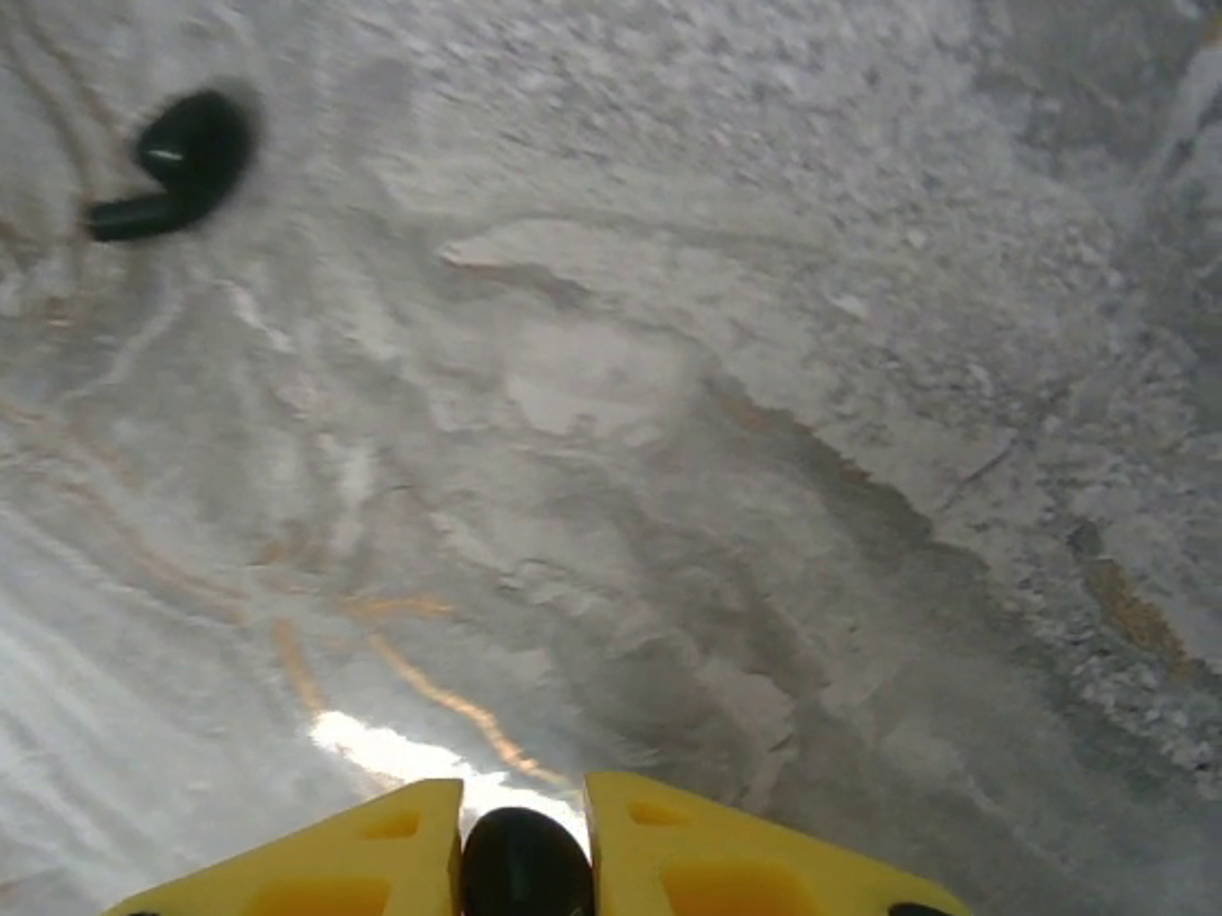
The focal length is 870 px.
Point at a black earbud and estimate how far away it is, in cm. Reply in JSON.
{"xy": [198, 145], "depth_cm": 12.4}
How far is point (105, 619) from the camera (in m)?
0.145
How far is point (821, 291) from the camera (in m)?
0.097
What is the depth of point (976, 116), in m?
0.089
